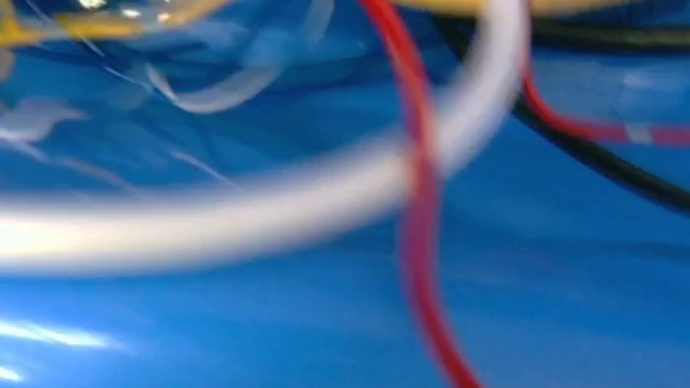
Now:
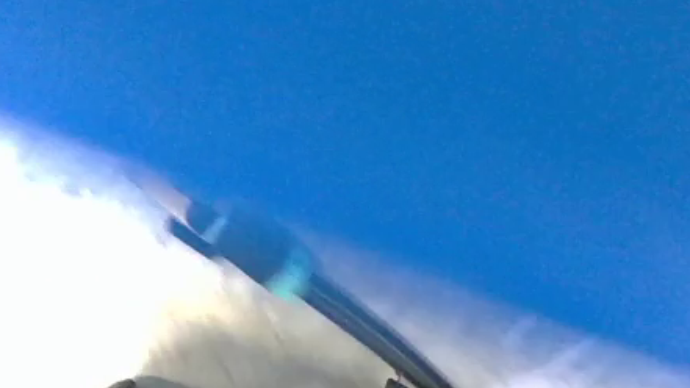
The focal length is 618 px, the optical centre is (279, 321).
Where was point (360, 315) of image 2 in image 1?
hidden
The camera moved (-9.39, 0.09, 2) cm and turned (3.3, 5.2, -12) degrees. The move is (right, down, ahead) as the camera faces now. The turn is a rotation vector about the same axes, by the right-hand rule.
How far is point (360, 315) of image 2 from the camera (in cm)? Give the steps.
In image 1: hidden, so can't triangulate
Estimated depth ≈ 14.8 cm
